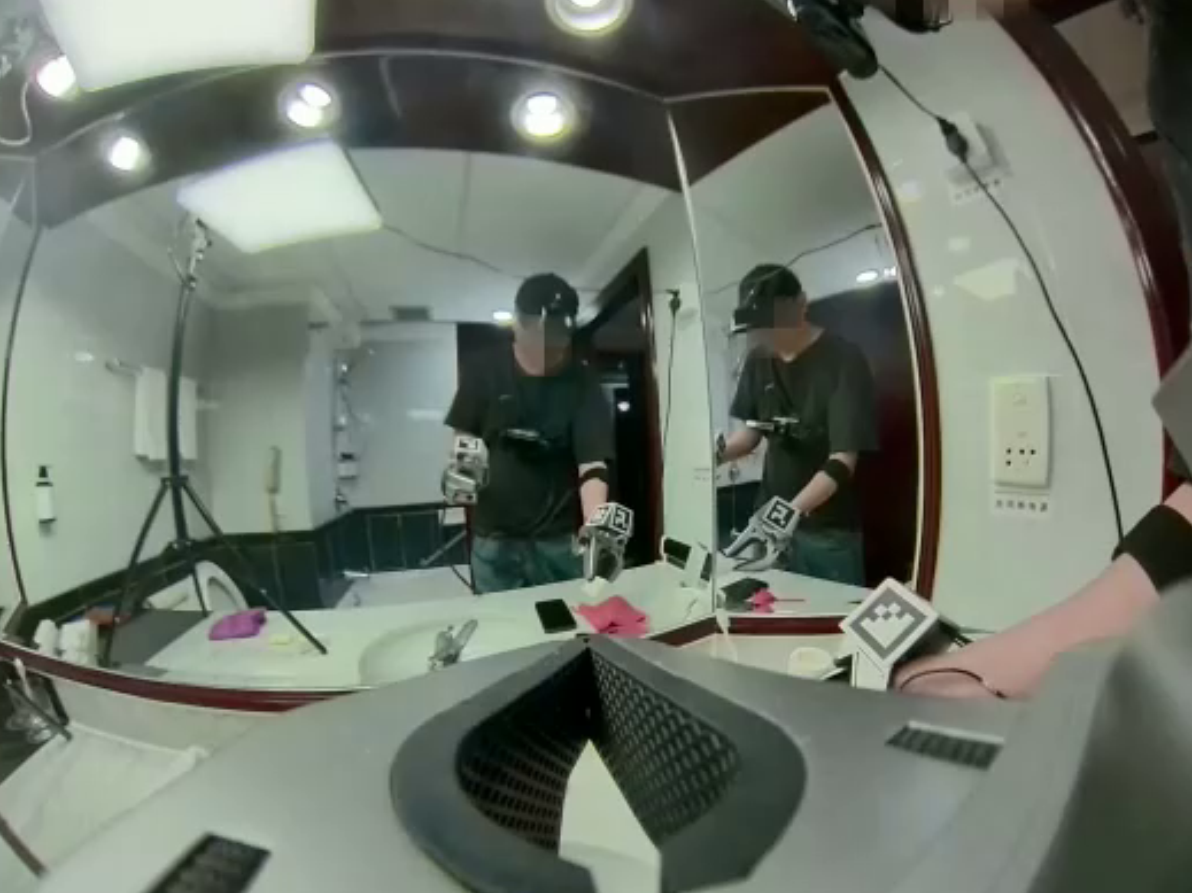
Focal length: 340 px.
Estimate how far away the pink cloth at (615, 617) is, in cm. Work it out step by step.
True size ≈ 15.9 cm
Opposite edges: (582, 617), (646, 617)
Size in the image = 646 - 582 = 64 px
Depth = focal length * true size / size in the image = 340 * 15.9 / 64 = 84.5 cm
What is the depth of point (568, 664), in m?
0.096
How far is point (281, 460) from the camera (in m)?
1.408
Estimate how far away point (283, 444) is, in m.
1.414
